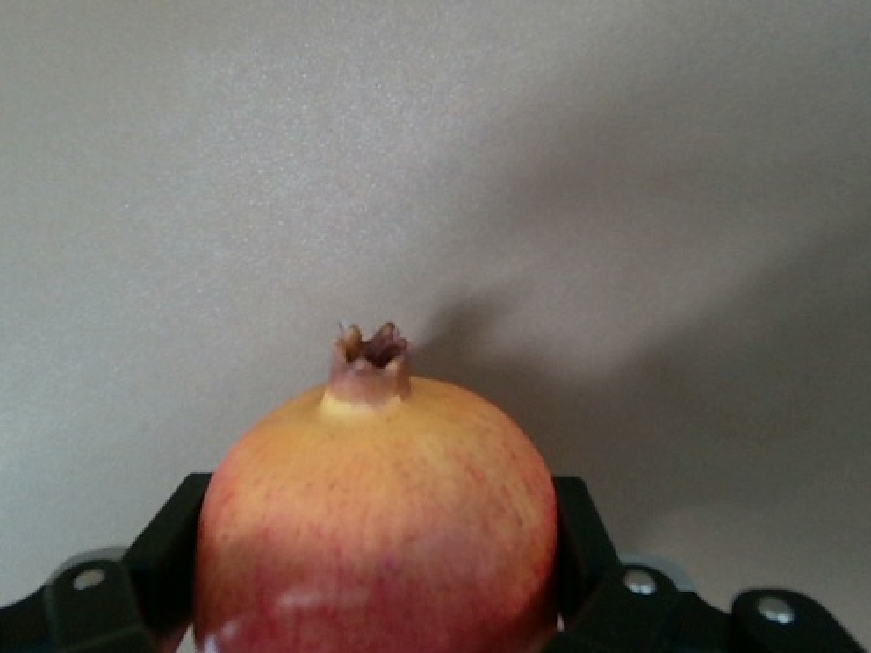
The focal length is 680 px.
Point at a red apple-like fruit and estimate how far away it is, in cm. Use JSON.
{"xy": [378, 538], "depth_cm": 10.8}
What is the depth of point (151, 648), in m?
0.09
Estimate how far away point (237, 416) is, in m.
0.18
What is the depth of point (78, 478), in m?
0.19
